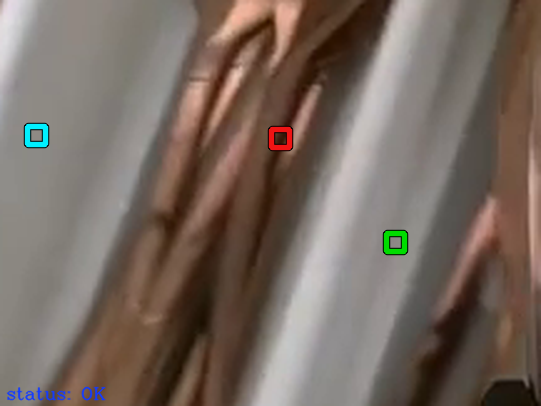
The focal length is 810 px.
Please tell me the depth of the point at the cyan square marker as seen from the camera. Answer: Close to 0.150 metres.
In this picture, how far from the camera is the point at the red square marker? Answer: Estimated at 0.157 metres.
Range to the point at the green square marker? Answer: Estimated at 0.163 metres.
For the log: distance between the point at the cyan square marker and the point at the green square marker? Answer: I'd say 0.067 metres.
